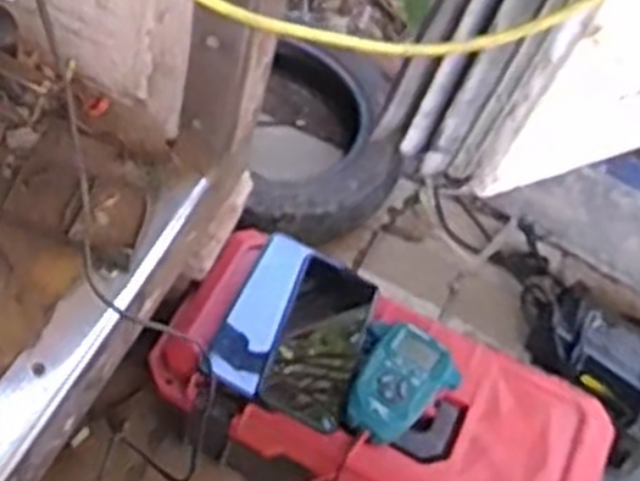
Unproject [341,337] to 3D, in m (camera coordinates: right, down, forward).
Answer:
(0.013, 0.103, 1.074)

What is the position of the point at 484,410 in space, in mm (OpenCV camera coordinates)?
(125, 140, 885)

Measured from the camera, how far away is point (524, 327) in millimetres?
1132

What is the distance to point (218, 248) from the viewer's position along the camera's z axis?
0.91 metres

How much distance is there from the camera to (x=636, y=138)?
0.84 m

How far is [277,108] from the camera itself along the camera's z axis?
129.7 centimetres

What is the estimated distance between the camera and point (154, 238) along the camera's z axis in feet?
2.44

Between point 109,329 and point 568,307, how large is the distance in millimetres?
570

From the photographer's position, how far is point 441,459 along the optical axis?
849 mm

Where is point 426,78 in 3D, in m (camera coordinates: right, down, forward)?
(0.075, -0.127, 0.761)

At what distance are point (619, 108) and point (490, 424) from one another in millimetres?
284

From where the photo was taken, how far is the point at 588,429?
897mm

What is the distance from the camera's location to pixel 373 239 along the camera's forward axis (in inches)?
46.02

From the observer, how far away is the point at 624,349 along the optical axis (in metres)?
1.11

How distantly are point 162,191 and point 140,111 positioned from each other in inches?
2.96
